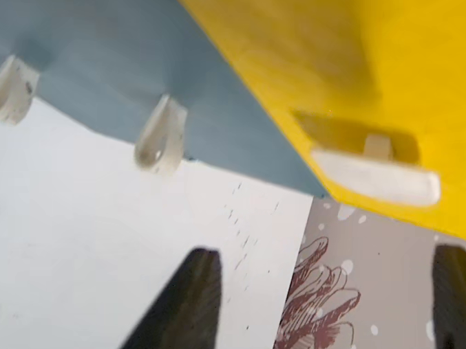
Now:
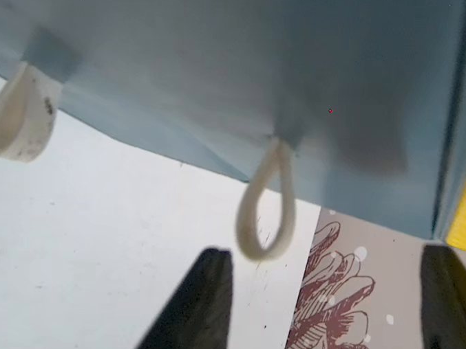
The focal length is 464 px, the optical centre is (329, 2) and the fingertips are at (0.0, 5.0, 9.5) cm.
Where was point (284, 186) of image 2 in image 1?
[170, 123]
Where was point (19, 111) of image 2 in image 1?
[7, 88]
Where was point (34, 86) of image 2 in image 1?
[18, 72]
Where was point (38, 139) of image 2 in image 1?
[20, 109]
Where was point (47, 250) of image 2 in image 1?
[34, 215]
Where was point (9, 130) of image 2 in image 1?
out of view
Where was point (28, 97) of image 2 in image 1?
[14, 79]
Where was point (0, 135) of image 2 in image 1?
out of view
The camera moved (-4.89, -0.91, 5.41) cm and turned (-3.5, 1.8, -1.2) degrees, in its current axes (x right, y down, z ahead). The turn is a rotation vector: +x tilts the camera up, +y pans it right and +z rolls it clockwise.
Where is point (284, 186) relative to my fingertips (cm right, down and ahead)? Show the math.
In image 1: (170, 123)
Lens distortion: small
With the camera's turn undone = (170, 123) rotated by (3.5, -1.8, 1.2) degrees = (154, 91)
Shift in x = 154 − 284 = -130 px
Pixels from centre = 154 − 329 = -175 px
Depth = (focal length × move right − pixels from centre × move ahead) / shift = (464 × (-4.89) − (-175) × 5.41) / (-130) = (-2268.96 − (-946.75)) / (-130) = -1322.21 / (-130) = 10.2 cm
Right of the camera ≈ -1.0 cm
Down from the camera ≈ 3.8 cm
From the fingertips = (right, down, depth) − fingertips = (-1.0, 3.8, 10.2) − (0.0, 5.0, 9.5) = (-1.0, -1.2, 0.7) cm
Between the fingers? maybe
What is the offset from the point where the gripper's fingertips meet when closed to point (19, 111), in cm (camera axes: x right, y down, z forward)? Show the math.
In image 1: (7, 88)
Lens distortion: small
With the camera's turn undone = (7, 88) rotated by (3.5, -1.8, 1.2) degrees = (-13, 54)
Shift in y = 54 − 111 = -57 px
Pixels from centre = 54 − 2 = 52 px
Depth = (focal length × move down − pixels from centre × move ahead) / shift = (464 × (-0.91) − 52 × 5.41) / (-57) = (-422.24 − 281.32) / (-57) = -703.56 / (-57) = 12.3 cm
Right of the camera ≈ -8.2 cm
Down from the camera ≈ 2.7 cm
From the fingertips = (right, down, depth) − fingertips = (-8.2, 2.7, 12.3) − (0.0, 5.0, 9.5) = (-8.2, -2.3, 2.8) cm
Between the fingers? no
